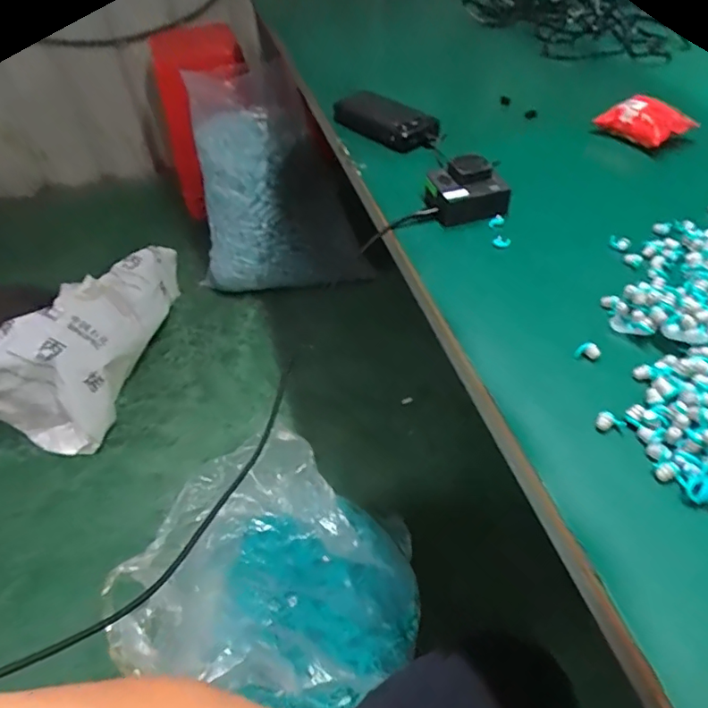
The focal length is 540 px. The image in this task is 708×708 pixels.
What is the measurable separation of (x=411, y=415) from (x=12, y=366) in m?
0.871

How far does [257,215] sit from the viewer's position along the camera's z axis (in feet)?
4.452

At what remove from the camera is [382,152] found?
27.68 inches

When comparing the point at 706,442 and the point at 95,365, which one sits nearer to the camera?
the point at 706,442

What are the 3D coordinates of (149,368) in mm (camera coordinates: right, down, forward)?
(-536, 39, 1412)

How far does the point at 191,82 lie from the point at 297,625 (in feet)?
4.270

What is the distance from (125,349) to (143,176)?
1.149 metres

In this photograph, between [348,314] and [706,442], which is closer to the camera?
[706,442]

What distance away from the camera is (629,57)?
2.991ft

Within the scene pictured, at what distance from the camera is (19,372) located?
3.679ft

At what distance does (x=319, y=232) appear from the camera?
1.544 meters

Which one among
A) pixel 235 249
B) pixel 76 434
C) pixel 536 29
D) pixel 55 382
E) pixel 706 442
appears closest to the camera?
pixel 706 442

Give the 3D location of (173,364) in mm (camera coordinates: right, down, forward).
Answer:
(-482, 27, 1438)

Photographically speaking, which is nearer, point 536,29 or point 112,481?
point 536,29

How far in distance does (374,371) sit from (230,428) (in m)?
0.396

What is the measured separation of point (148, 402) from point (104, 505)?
11.63 inches

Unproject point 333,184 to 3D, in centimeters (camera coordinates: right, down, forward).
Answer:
(-5.5, -46.5, 147.6)

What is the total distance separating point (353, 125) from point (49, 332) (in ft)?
2.606

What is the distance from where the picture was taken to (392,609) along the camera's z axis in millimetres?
838

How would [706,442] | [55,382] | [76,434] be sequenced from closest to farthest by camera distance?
[706,442]
[55,382]
[76,434]

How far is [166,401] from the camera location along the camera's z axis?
1408 mm

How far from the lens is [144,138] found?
1970 millimetres

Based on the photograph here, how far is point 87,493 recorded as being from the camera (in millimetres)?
1219
